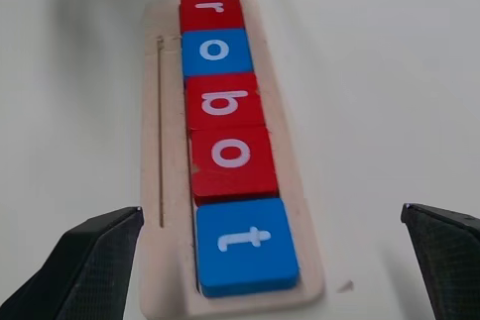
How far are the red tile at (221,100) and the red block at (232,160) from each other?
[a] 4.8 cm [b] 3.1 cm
[b] 3.1 cm
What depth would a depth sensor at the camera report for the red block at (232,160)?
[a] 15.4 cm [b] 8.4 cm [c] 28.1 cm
[a] 15.4 cm
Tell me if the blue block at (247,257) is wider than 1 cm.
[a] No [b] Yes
[b] Yes
